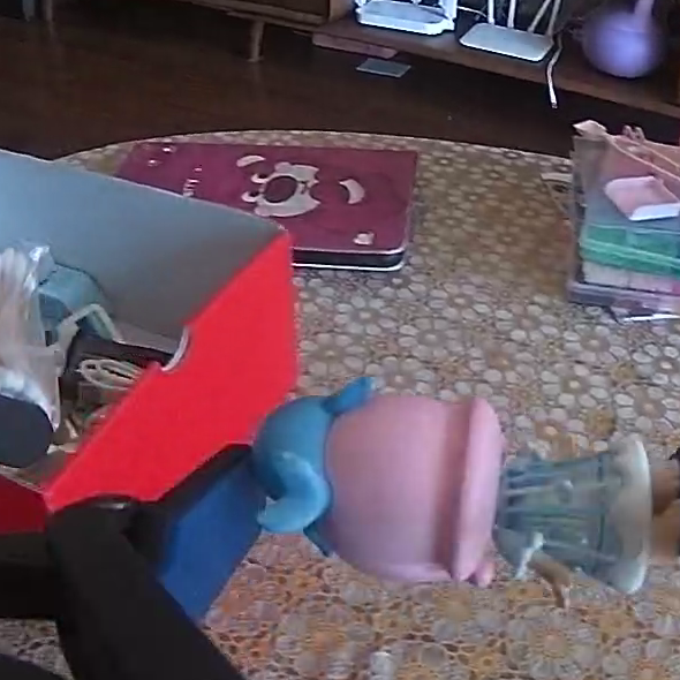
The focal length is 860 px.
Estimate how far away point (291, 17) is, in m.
2.037
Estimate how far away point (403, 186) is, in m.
0.682
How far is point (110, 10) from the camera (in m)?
2.493
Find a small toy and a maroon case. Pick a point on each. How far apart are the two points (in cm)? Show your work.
Small toy: pixel (401, 484), depth: about 12.2 cm
Maroon case: pixel (344, 204), depth: about 65.5 cm
Offset across the image: about 11.5 cm
Depth offset = 65.5 - 12.2 = 53.3 cm
Distance = sqrt(offset across the image^2 + depth offset^2) = sqrt(11.5^2 + 53.3^2) = 54.5 cm
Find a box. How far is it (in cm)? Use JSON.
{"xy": [196, 271], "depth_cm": 49.3}
